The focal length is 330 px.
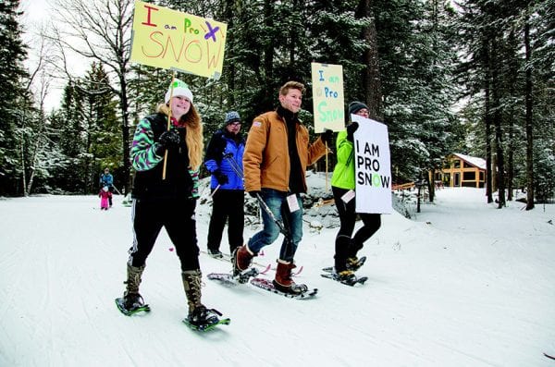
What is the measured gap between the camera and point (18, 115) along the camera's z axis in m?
24.9

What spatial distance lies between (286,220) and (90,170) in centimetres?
4357

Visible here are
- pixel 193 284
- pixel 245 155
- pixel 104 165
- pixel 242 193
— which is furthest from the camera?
pixel 104 165

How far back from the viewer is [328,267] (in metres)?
4.96

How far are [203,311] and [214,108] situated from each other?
27.8 feet

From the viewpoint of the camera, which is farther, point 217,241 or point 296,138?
point 217,241

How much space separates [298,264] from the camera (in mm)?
5504

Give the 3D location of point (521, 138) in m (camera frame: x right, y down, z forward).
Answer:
(15.68, -2.92, 21.28)

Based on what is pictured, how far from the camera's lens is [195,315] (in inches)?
104

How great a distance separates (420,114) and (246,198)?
801 centimetres

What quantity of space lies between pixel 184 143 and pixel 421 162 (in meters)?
13.9

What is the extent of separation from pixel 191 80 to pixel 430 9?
61.6ft

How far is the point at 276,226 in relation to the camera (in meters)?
3.49

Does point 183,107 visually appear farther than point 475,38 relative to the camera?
No

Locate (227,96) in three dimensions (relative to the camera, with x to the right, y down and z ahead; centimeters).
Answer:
(-174, -299, 1139)

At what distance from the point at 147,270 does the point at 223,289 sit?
1.43m

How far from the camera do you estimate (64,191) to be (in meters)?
36.9

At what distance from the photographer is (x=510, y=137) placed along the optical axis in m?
21.2

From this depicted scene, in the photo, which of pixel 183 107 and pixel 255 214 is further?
pixel 255 214

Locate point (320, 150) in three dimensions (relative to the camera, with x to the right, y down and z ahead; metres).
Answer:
(0.52, -0.40, 4.02)

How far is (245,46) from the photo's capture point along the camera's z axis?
896cm

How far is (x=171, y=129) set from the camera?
2.76 metres

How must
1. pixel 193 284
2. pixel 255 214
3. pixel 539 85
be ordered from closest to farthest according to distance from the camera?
pixel 193 284 < pixel 255 214 < pixel 539 85
